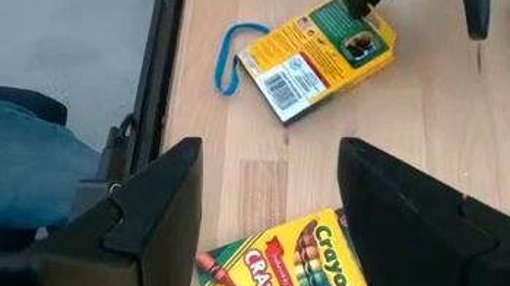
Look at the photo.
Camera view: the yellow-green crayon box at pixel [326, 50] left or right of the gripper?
Right
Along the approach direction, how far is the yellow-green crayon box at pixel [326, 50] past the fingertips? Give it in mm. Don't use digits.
Two hundred forty-eight millimetres
